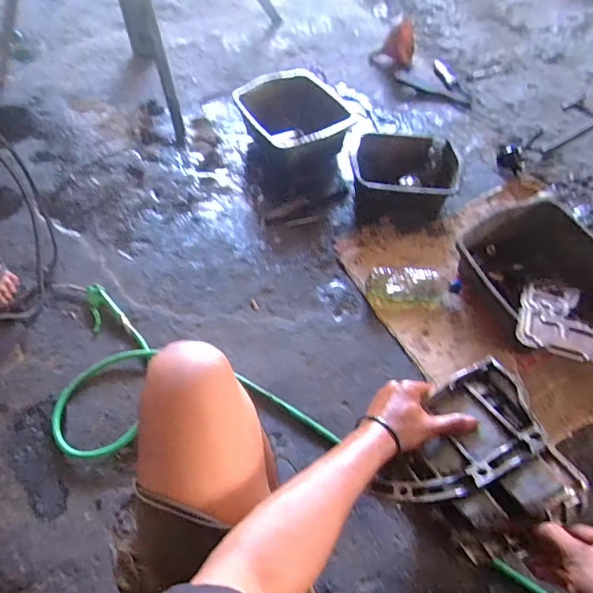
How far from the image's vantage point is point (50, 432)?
32.99 inches

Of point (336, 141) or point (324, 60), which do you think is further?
point (324, 60)

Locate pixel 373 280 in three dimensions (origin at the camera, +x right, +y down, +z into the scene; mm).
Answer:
(183, -32, 1066)

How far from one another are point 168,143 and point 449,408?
4.028ft

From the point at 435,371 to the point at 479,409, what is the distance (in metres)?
0.424

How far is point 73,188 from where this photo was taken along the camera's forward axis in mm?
1297

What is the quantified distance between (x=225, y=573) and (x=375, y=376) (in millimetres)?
677

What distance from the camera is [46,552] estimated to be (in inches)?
28.47

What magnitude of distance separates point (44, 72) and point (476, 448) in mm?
1932

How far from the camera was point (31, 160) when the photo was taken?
4.456 ft

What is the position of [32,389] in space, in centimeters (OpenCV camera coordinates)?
(-60.5, 21.3, 90.2)

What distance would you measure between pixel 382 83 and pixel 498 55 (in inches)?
18.79

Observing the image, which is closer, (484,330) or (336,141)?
(484,330)

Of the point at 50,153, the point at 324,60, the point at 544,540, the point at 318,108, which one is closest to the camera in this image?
the point at 544,540

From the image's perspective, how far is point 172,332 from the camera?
3.276 feet

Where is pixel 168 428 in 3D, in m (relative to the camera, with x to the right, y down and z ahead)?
(-0.132, 0.136, 0.413)

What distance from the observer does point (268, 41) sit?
1770 millimetres

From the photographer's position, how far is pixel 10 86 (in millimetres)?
1593

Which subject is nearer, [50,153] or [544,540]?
[544,540]

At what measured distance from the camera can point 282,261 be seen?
1132mm

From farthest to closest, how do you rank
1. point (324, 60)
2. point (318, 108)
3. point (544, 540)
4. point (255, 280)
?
point (324, 60) → point (318, 108) → point (255, 280) → point (544, 540)

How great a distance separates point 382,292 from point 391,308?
46 millimetres

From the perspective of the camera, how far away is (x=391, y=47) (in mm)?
1631
